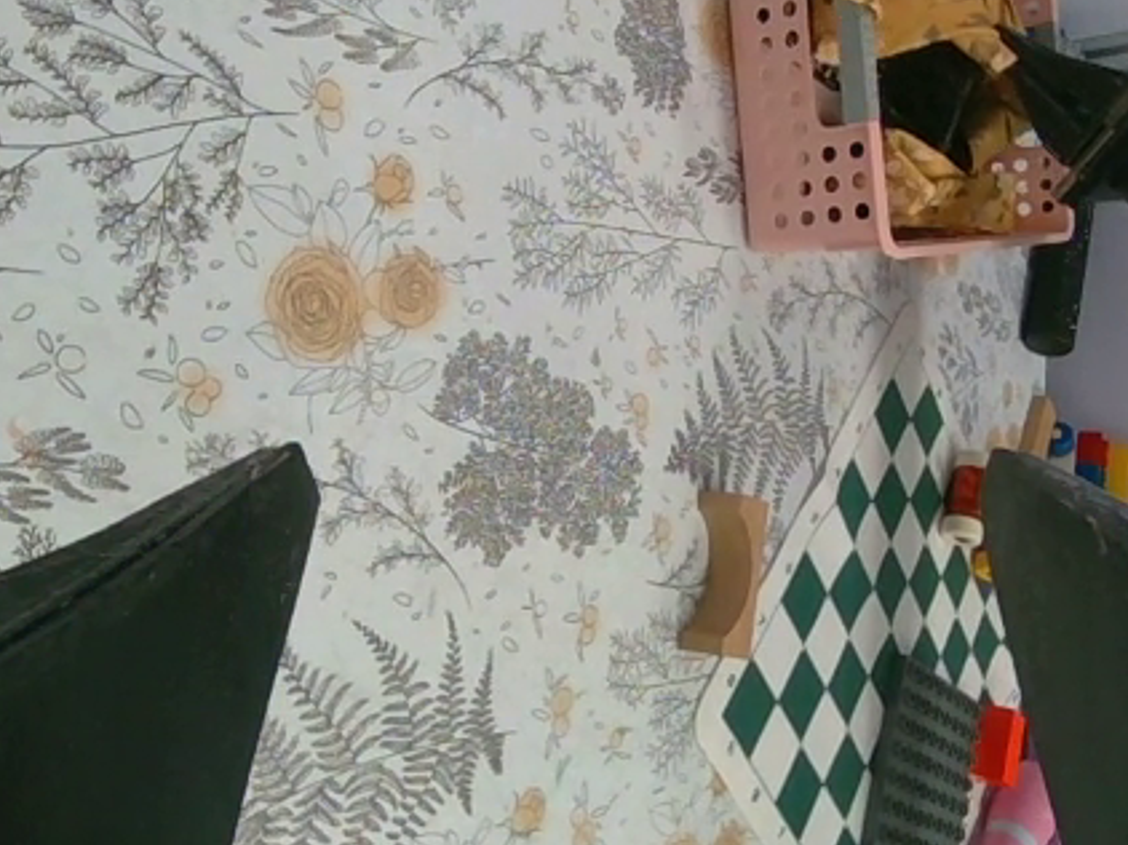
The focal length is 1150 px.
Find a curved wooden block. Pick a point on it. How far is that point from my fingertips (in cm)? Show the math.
Where the fingertips would meet: pixel (638, 473), depth ≈ 14.9 cm
Curved wooden block: pixel (717, 635), depth ≈ 53.9 cm
Ahead = object depth - fingertip depth = 53.9 - 14.9 = 39.0 cm
Right of the fingertips ≈ 3.2 cm
Down from the fingertips ≈ 12.5 cm
Distance = √(ahead² + right² + down²) = √(39.0² + 3.2² + 12.5²) = 41.1 cm
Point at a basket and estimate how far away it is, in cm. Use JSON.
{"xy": [811, 153], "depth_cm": 57.0}
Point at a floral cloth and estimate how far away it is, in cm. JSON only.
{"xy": [228, 14], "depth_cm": 36.2}
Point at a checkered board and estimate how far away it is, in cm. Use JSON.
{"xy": [872, 597], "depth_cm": 69.2}
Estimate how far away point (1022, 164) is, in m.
0.75
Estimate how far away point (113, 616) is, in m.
0.10
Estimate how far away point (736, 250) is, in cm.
59.1
